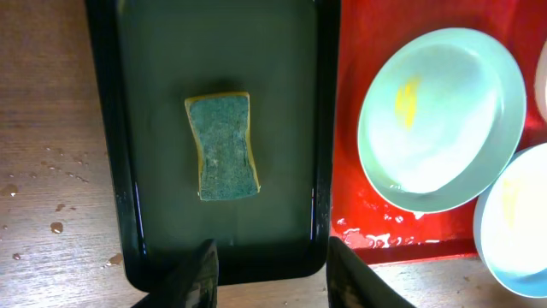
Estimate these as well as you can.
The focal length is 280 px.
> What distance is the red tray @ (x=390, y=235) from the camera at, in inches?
12.7 in
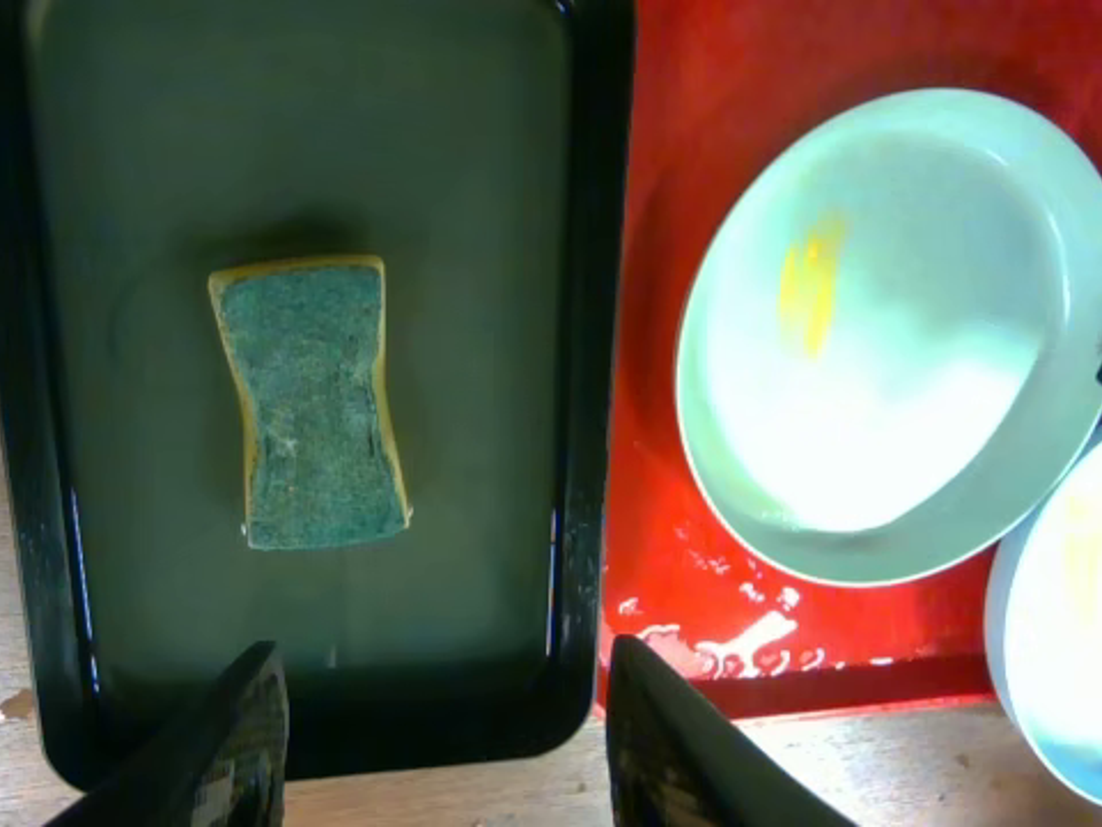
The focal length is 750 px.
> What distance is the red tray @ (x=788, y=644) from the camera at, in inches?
12.7 in
